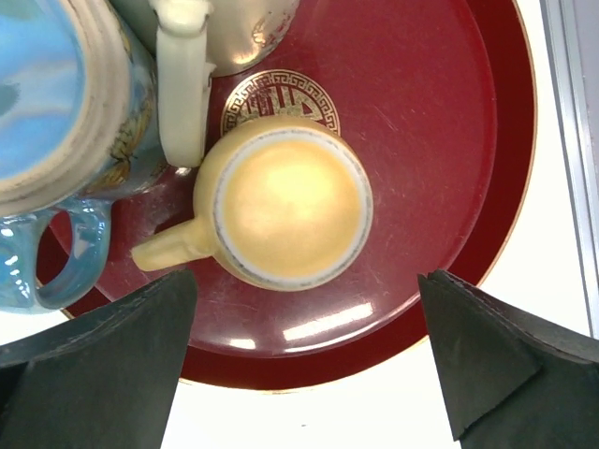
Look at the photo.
Looking at this photo, is the surface at column 229, row 366 farther from the camera than the surface at column 286, row 198? Yes or no? yes
how far between the surface at column 211, row 166 and the surface at column 395, row 175
Answer in inches. 5.5 inches or so.
closer to camera: the surface at column 47, row 211 or the surface at column 259, row 47? Going with the surface at column 47, row 211.
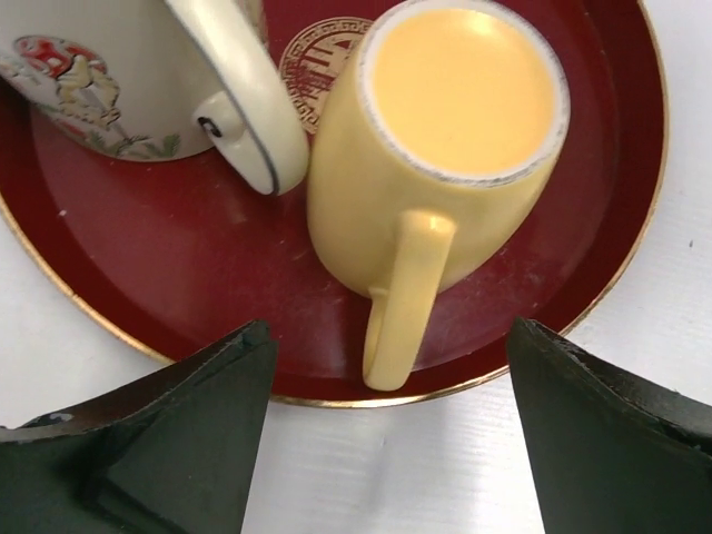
Looking at this photo, is the surface at column 149, row 82 farther from the camera than the surface at column 124, row 135? Yes or no? no
how far between the surface at column 347, row 379 and the surface at column 199, row 203
Answer in inches. 3.9 inches or so.
closer to camera: the surface at column 199, row 203 or the surface at column 574, row 502? Going with the surface at column 574, row 502.
